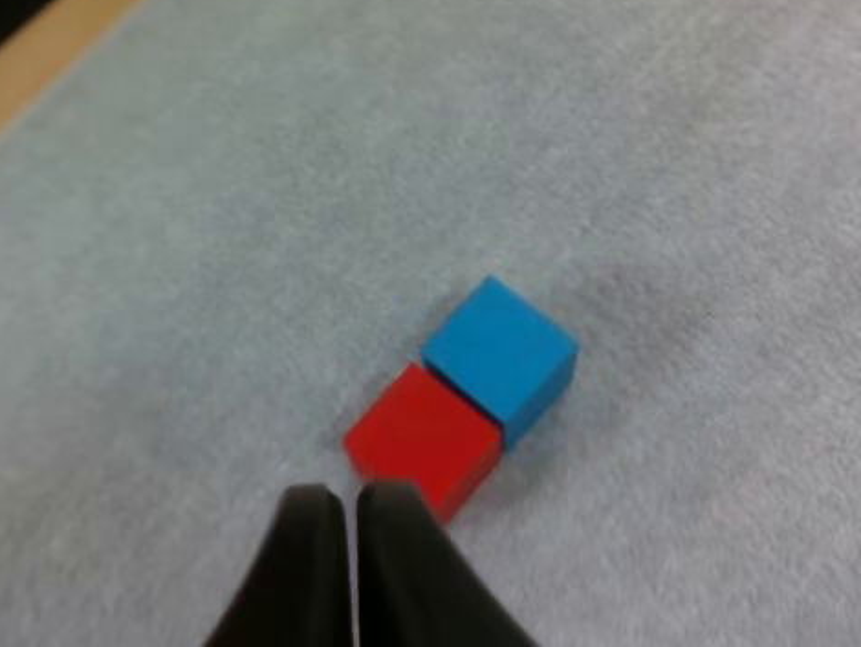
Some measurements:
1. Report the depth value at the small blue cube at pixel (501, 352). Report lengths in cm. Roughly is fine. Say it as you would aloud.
Thirty-seven centimetres.
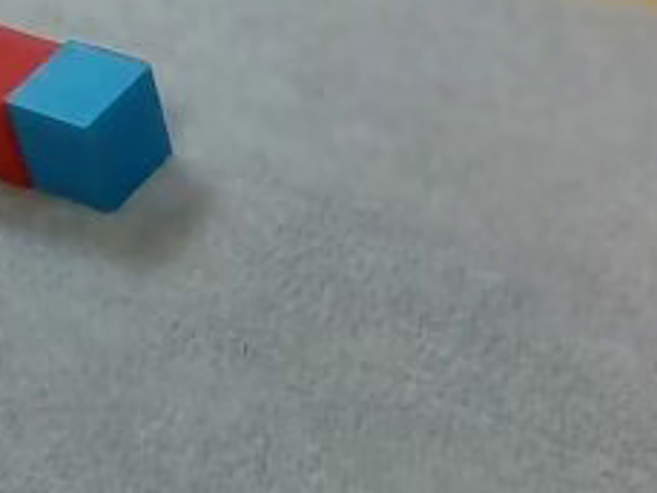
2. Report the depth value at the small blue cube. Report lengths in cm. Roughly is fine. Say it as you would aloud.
Sixty-one centimetres.
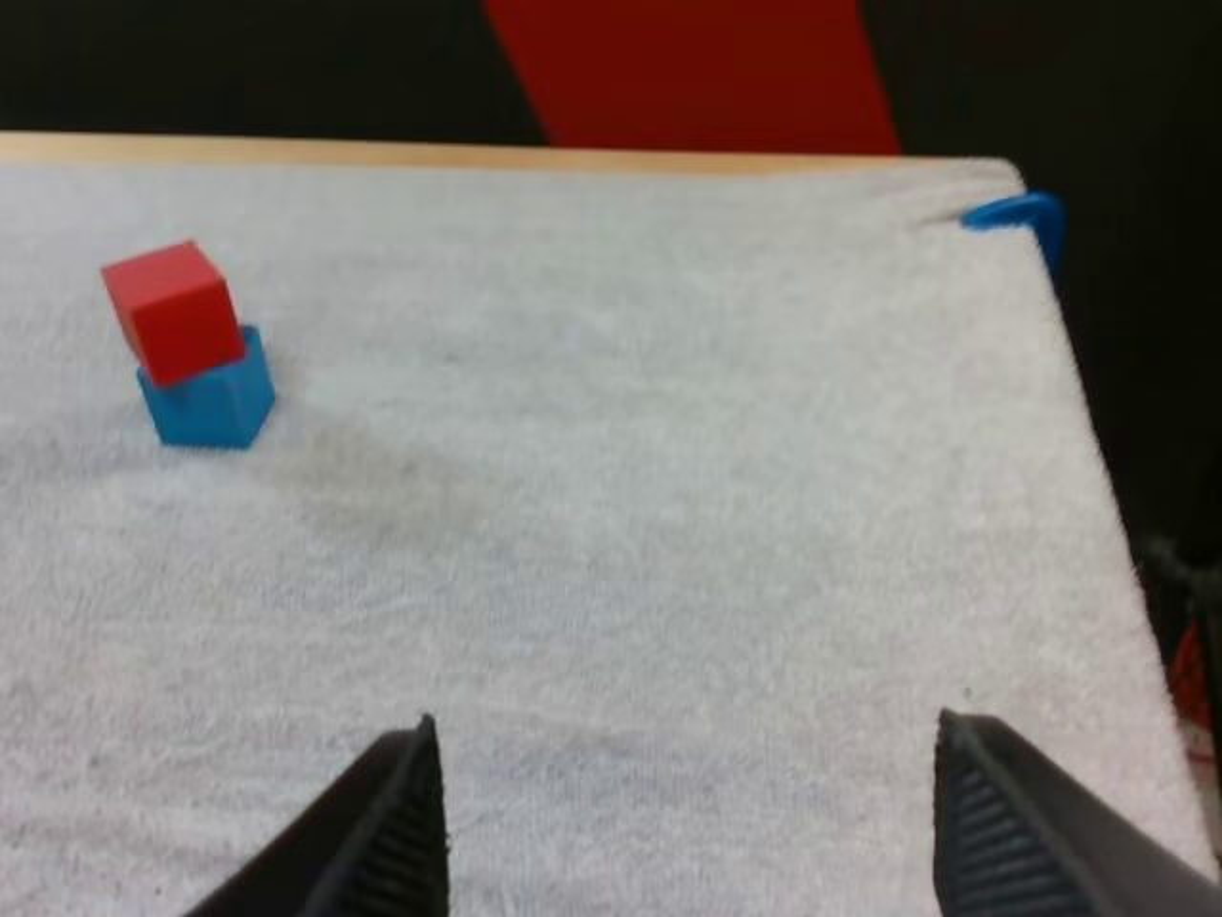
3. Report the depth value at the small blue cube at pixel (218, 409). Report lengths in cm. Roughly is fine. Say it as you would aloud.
Fifty centimetres.
